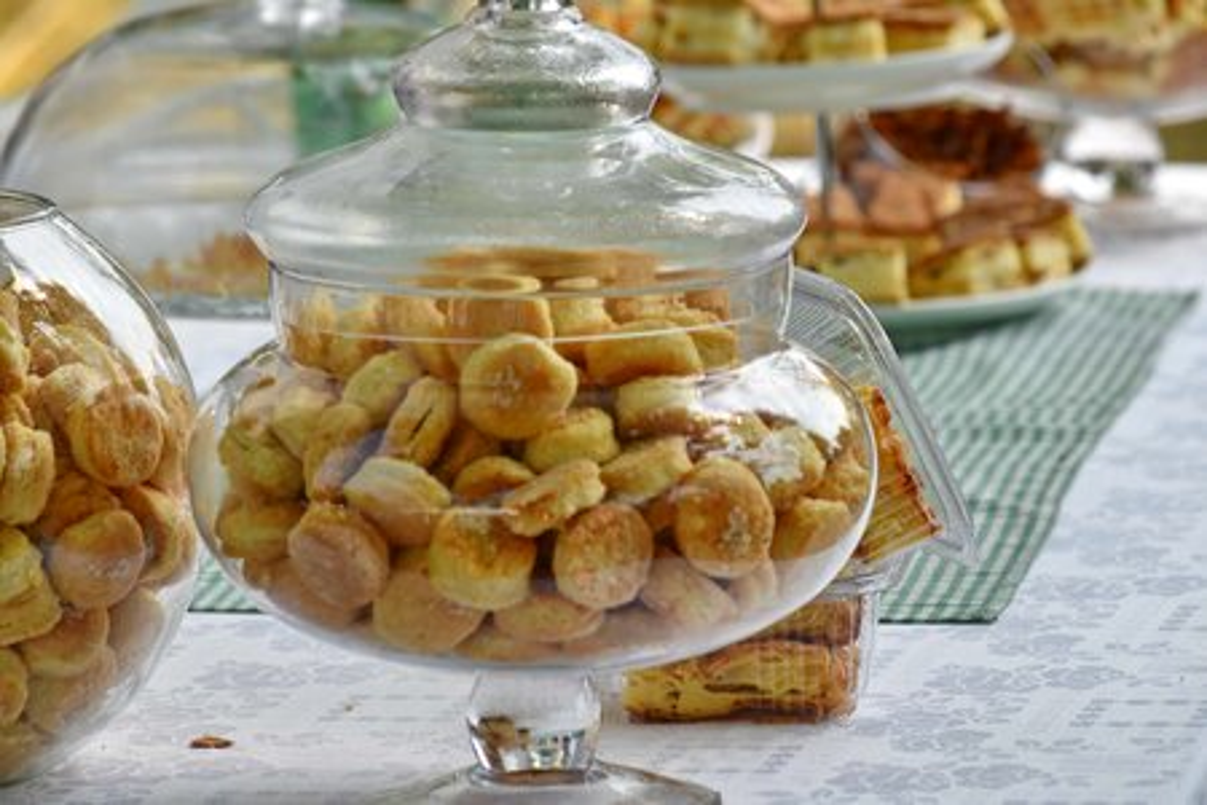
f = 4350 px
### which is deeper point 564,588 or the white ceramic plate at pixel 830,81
white ceramic plate at pixel 830,81

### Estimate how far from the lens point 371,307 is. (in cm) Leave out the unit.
144.8

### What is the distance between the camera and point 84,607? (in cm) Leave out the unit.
149.4

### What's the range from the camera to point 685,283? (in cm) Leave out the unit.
145.3

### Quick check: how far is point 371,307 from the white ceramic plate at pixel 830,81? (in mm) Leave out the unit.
906

